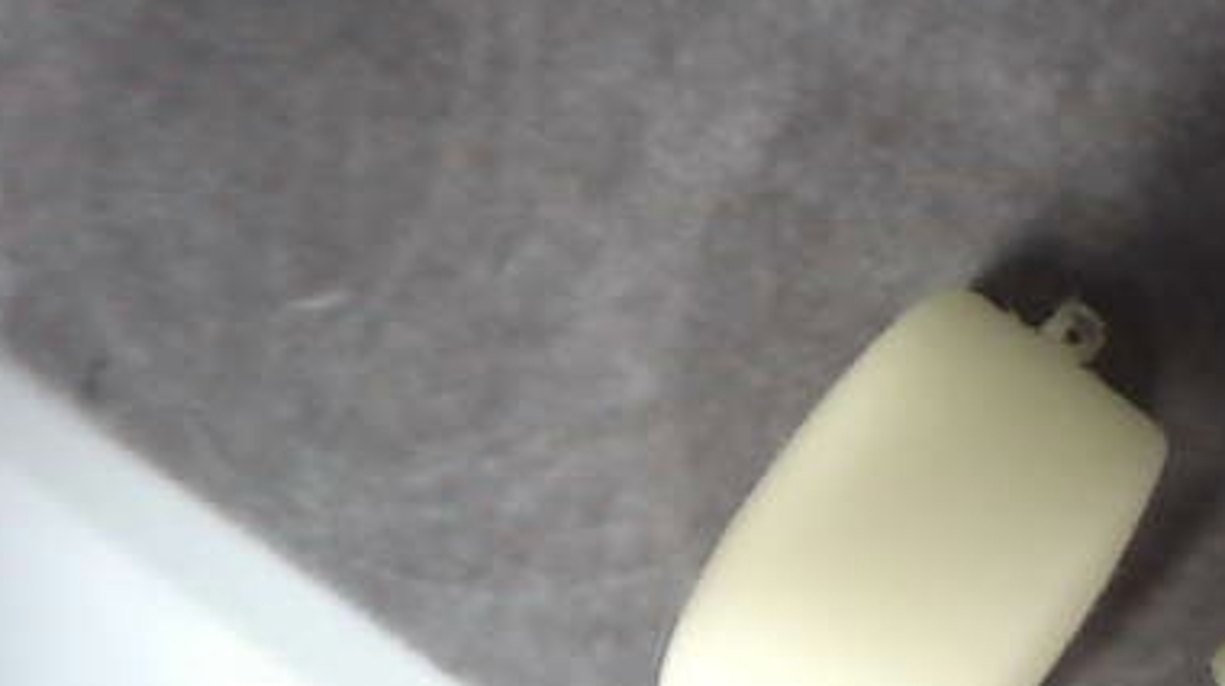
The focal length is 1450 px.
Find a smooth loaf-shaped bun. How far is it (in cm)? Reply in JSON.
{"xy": [926, 545], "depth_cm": 14.9}
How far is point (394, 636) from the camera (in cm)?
22.9
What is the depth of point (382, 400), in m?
0.218
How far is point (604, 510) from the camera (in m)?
0.207
